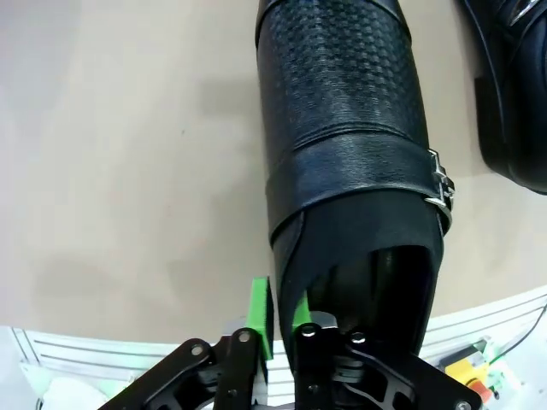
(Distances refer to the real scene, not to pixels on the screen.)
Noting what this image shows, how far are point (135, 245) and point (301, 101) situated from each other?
0.465 ft

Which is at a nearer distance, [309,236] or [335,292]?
[309,236]

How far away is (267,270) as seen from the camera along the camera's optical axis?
0.20m

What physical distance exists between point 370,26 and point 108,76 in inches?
5.79

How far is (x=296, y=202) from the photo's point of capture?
0.328 feet

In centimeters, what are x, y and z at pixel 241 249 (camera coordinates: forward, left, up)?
(19.4, 2.3, -2.5)

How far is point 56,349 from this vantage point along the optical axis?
36.7 centimetres

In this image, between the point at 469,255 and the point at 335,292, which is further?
the point at 469,255

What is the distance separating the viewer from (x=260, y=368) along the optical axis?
0.307 feet

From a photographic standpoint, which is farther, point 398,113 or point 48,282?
point 48,282

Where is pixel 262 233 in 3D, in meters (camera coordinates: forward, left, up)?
(0.192, 0.009, -0.014)

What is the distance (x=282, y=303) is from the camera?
105 mm

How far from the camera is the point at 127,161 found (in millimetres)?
171

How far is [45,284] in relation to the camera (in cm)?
18.9

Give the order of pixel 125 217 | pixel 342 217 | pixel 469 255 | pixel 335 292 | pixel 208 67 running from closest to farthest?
1. pixel 342 217
2. pixel 335 292
3. pixel 208 67
4. pixel 125 217
5. pixel 469 255

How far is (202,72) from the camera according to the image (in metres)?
0.16

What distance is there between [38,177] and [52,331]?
135 millimetres

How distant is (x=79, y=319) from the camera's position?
0.655 feet

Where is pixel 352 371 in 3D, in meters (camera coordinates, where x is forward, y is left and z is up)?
(0.094, -0.026, -0.055)

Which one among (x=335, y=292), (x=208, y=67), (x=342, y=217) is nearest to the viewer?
(x=342, y=217)

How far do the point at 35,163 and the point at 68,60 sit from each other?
0.07 meters

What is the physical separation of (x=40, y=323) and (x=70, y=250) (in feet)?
0.30

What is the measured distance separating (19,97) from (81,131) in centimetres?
6.3
